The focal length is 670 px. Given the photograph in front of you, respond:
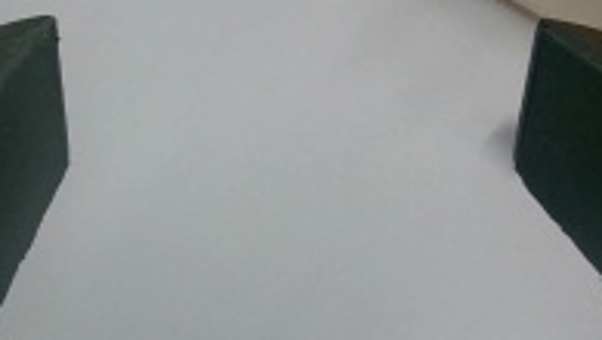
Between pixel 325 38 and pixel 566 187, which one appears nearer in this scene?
pixel 566 187

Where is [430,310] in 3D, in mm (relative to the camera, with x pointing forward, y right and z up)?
(266, 48, -52)

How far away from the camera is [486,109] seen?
1.118 feet

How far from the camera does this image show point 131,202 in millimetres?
275

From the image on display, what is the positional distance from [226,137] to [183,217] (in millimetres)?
48

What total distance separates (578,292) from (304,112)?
13.8 cm

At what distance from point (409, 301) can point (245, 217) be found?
0.236 feet

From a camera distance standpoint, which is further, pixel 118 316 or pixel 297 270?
pixel 297 270

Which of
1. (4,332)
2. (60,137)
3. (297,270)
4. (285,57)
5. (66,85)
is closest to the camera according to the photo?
(60,137)

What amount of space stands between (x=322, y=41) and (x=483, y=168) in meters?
0.106

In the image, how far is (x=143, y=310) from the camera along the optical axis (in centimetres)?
24.7

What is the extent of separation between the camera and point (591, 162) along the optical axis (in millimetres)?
93

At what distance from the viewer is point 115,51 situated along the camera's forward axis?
13.00 inches

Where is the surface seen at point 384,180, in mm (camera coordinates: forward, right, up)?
(302, 36, -4)

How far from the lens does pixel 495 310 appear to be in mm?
270

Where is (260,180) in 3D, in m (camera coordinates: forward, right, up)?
(0.292, -0.018, -0.004)

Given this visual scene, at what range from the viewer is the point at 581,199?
9.6 centimetres

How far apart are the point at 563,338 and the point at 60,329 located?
0.185 metres

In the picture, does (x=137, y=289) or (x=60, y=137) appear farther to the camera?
(x=137, y=289)

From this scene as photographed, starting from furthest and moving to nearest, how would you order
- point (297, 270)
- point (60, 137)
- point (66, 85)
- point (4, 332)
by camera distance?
point (66, 85)
point (297, 270)
point (4, 332)
point (60, 137)

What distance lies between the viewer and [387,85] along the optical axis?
1.121 feet

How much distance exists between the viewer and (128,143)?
29.4cm
